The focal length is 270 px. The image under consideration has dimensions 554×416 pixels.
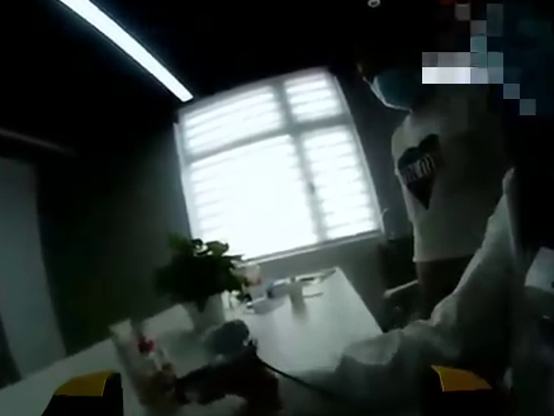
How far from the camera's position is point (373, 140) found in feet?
7.98

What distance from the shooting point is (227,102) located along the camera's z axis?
2673 millimetres

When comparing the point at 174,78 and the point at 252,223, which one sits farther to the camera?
the point at 252,223

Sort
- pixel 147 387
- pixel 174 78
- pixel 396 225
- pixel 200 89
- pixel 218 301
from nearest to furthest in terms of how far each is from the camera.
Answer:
1. pixel 147 387
2. pixel 218 301
3. pixel 174 78
4. pixel 396 225
5. pixel 200 89

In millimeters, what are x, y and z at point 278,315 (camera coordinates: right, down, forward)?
(6, 397, 947)

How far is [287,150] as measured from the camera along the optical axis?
100.89 inches

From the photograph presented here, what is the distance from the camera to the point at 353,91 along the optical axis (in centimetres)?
249.9

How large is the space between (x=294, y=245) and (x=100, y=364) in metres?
2.00

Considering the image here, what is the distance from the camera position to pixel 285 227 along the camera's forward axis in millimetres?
2502

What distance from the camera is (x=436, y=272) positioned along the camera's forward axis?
543mm

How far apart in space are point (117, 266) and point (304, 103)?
260.1 cm

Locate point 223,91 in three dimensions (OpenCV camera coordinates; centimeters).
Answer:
(-54.4, -125.0, 264.7)

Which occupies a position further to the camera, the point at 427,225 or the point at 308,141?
the point at 308,141

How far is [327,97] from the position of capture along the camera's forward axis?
2557 mm

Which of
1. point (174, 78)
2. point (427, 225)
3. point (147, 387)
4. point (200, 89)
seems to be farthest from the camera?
point (200, 89)

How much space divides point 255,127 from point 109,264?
2133mm

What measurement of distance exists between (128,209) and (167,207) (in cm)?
49.5

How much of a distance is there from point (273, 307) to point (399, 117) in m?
2.26

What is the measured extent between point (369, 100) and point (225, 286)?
233.7 centimetres

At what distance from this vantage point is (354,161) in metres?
2.48

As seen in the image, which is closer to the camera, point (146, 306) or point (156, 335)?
point (156, 335)

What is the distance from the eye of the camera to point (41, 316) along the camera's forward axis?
1716 millimetres

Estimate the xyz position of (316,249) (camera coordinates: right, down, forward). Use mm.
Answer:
(362, 374, 2438)
